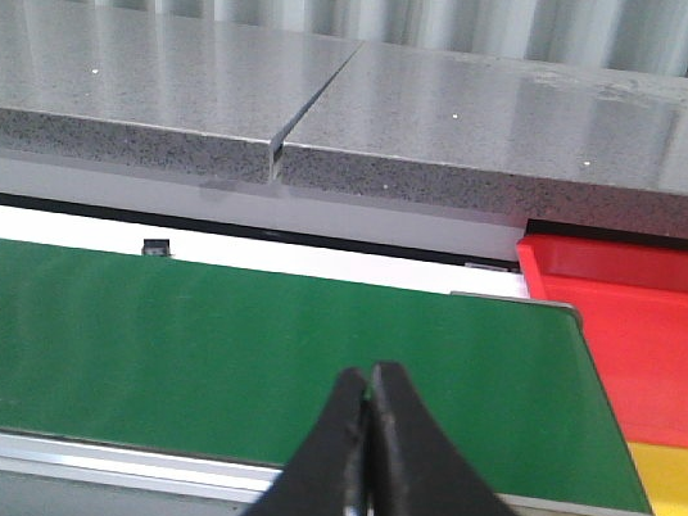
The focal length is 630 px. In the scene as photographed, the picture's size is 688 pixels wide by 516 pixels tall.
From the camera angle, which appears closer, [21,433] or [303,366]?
[21,433]

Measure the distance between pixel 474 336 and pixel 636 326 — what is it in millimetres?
216

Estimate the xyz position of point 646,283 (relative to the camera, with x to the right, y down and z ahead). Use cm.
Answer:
(25.9, 2.1, 53.7)

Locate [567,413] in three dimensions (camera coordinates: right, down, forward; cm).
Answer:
(10.4, 7.2, 29.4)

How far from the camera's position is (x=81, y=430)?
0.860ft

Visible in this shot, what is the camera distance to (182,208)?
0.583m

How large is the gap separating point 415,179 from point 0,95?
1.232ft

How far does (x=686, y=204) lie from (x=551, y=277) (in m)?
0.120

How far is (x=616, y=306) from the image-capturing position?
1.692ft

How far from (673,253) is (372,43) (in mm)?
663

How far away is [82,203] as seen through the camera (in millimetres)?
597

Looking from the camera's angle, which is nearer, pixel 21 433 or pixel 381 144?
pixel 21 433

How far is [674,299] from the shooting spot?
529mm

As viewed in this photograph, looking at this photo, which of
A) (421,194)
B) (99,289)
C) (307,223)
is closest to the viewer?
(99,289)

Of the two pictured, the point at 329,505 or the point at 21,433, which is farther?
the point at 21,433

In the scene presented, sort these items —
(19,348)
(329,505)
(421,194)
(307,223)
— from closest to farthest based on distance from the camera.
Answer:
1. (329,505)
2. (19,348)
3. (421,194)
4. (307,223)

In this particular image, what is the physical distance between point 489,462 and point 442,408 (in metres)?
0.035

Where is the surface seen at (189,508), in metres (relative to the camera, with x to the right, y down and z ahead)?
(-0.063, 0.102, 0.264)

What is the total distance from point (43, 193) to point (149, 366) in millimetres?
368

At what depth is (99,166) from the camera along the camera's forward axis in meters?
0.568

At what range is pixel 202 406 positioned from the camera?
27.9cm

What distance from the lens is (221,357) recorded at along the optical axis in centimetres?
31.0

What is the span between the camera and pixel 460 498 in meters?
0.073
